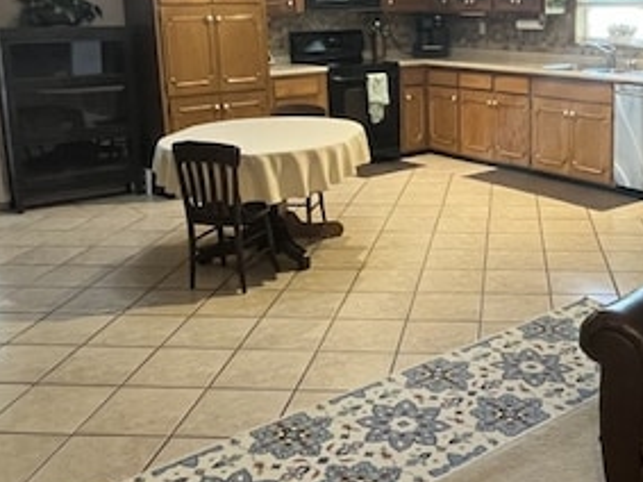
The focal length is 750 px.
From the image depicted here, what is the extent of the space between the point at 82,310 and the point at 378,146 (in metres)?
3.41

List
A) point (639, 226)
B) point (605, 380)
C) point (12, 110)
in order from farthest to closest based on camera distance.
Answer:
point (12, 110), point (639, 226), point (605, 380)

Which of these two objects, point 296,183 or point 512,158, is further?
point 512,158

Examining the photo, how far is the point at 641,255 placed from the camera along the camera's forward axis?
13.5 ft

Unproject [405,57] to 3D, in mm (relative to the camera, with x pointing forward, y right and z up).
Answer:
(7391, 850, 1849)

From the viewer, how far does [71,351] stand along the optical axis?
3.64 m

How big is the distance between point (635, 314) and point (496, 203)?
3.41m

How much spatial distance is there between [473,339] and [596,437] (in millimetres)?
866

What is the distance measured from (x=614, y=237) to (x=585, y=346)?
2.69 metres

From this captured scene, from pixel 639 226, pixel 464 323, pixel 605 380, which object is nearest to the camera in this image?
pixel 605 380

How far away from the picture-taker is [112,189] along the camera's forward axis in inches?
252

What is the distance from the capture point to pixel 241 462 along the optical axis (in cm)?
265

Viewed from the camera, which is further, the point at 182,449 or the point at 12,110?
the point at 12,110

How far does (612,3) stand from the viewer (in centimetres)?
558

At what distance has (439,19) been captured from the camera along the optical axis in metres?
7.25

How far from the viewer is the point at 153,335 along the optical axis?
3713 mm

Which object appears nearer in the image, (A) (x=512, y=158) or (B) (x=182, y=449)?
(B) (x=182, y=449)

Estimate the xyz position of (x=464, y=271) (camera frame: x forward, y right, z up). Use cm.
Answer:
(411, 80, -17)

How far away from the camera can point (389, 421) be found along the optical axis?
2771 mm

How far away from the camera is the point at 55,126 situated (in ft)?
19.9

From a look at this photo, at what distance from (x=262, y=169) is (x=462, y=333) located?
1.28 meters

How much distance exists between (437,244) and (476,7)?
300 centimetres

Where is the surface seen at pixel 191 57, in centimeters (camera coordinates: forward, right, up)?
(599, -97, 144)
